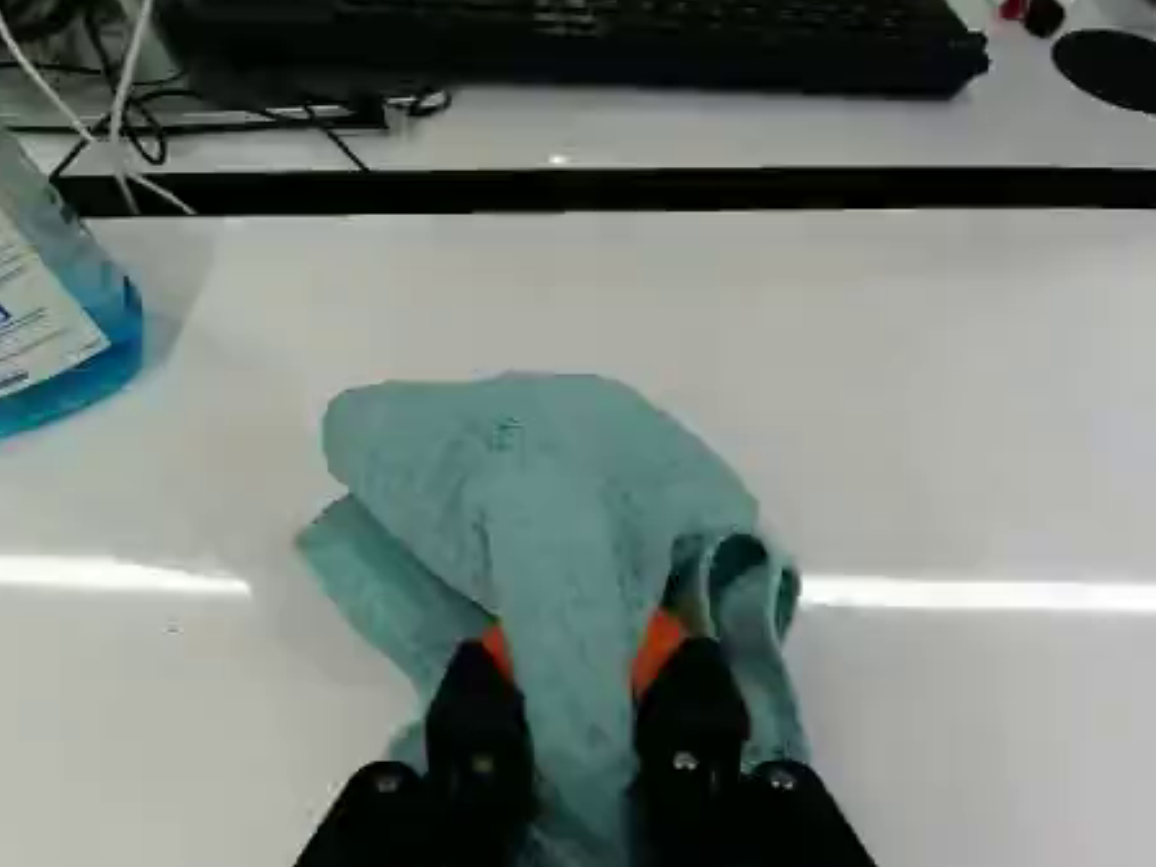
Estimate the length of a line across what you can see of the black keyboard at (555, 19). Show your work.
True size ≈ 44.3 cm
Edges: (182, 6), (979, 34)
Apparent size = sqrt((979 - 182)^2 + (34 - 6)^2) = 797 px
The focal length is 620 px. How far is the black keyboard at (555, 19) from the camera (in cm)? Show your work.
Depth = focal length * true size / apparent size = 620 * 44.3 / 797 = 34.5 cm
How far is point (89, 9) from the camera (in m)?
0.31
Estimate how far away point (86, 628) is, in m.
0.22
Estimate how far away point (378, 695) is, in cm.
20.7
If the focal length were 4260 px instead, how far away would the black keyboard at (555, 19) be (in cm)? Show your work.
Depth = focal length * true size / apparent size = 4260 * 44.3 / 797 = 236.8 cm
